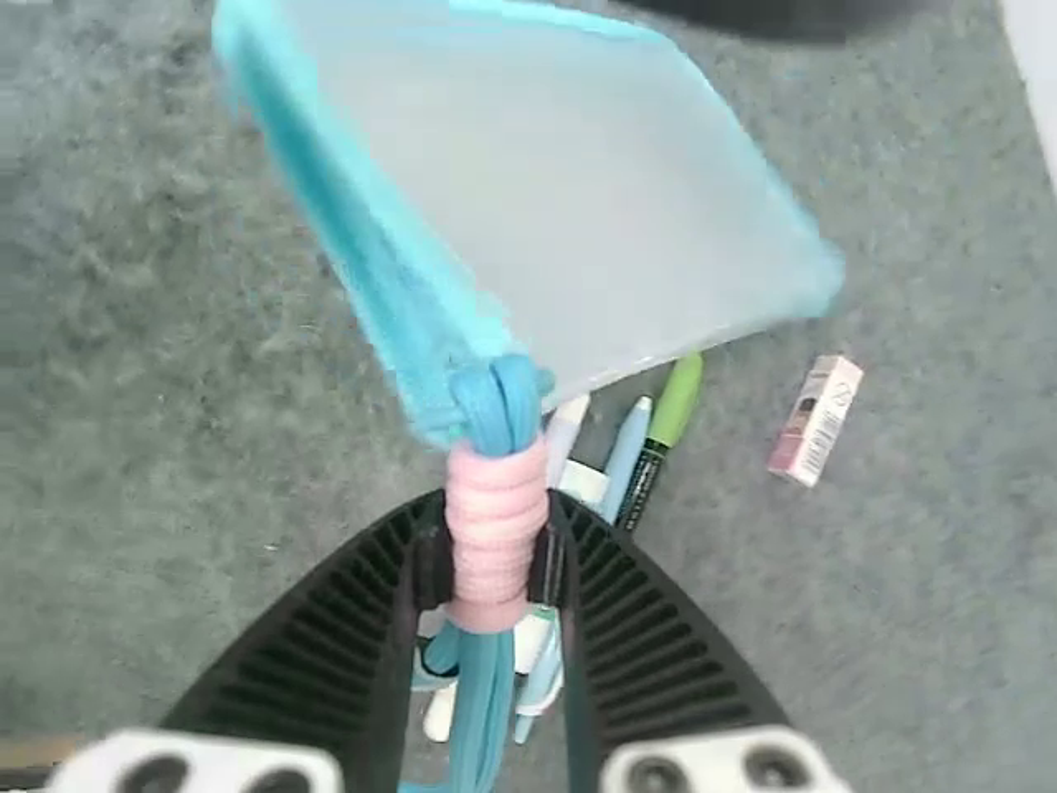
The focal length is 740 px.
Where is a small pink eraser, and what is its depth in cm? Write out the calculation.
Pixel: (798, 458)
Opposite edges: (793, 408), (840, 429)
Size in the image = sqrt((840 - 793)**2 + (429 - 408)**2) = 51 px
True size ~ 2.3 cm
Distance from the camera = focal length * true size / size in the image = 740 * 2.3 / 51 = 33.4 cm
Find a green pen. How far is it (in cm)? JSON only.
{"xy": [681, 392], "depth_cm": 31.6}
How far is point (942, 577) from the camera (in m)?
0.380
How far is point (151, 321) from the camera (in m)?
0.249
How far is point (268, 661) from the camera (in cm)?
8.8
